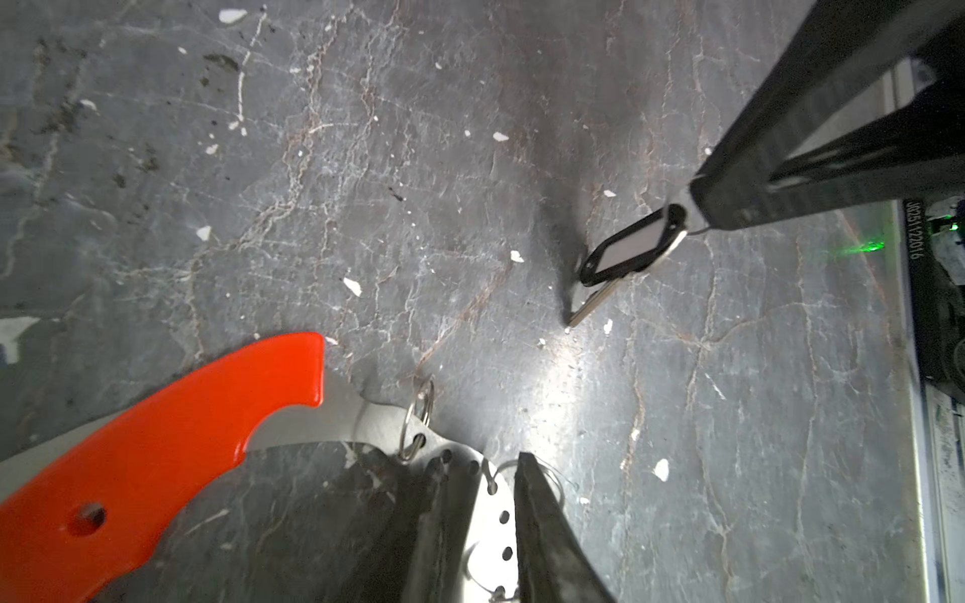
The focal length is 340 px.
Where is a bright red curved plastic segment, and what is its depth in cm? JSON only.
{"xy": [85, 520], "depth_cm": 7.9}
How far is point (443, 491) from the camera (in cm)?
8.8
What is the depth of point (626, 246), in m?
0.118
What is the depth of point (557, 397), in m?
0.126
